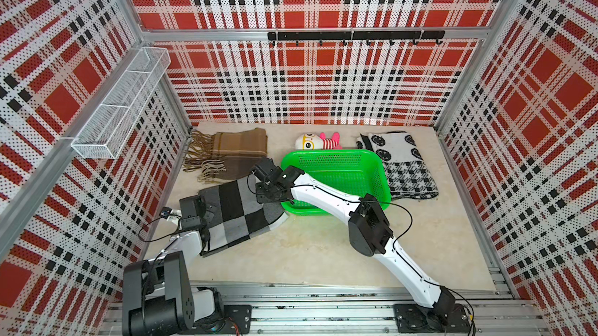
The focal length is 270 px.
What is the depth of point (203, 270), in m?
0.849
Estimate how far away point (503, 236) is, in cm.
89.2
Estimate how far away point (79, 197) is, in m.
0.675
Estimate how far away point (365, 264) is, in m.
0.852
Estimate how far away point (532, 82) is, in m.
0.776
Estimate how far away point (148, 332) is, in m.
0.410
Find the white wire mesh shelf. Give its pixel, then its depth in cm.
(97, 138), 68.9 cm
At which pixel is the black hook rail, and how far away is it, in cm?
(342, 36), 90.3 cm
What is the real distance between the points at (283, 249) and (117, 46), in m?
0.828
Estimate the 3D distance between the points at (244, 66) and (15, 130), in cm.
68.7
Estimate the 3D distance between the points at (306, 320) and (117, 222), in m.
0.635
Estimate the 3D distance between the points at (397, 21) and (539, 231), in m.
0.771
